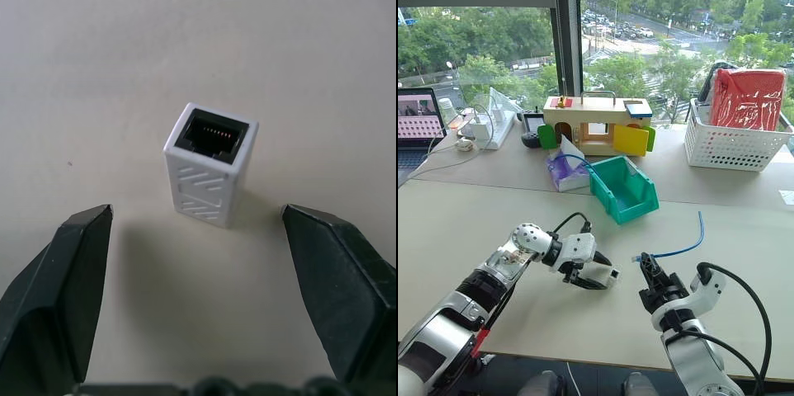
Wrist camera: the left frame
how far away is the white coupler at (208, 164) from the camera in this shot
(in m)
Roughly 0.08 meters from the viewpoint.
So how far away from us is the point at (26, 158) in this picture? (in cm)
Somewhere near 12 centimeters.
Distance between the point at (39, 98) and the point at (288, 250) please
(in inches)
Approximately 4 inches.
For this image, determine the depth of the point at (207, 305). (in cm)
About 10 centimeters from the camera.
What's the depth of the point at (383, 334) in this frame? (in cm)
6 centimeters from the camera.
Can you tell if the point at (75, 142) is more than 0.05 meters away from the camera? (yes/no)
Yes
